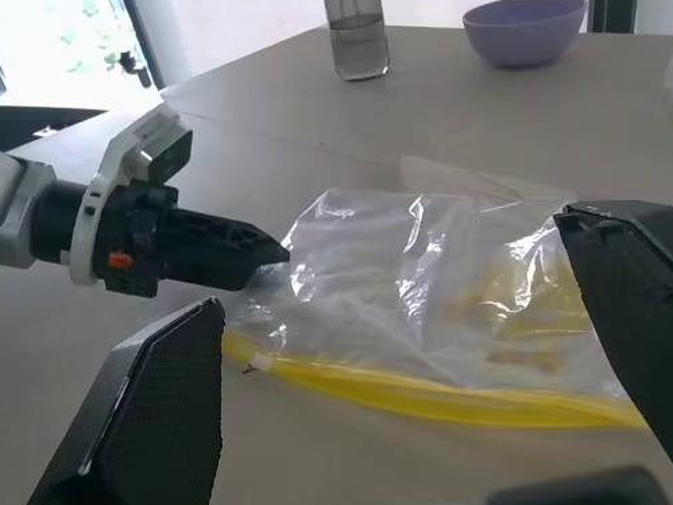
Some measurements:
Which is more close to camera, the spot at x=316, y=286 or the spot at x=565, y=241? Pretty sure it's the spot at x=565, y=241.
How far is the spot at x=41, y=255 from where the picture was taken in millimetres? The spot at x=41, y=255 sits about 315 millimeters away.
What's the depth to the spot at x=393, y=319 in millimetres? It's about 300 millimeters away.
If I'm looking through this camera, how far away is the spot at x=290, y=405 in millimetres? 261 millimeters or so.
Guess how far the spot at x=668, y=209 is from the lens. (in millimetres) Roughly 78 millimeters from the viewpoint.
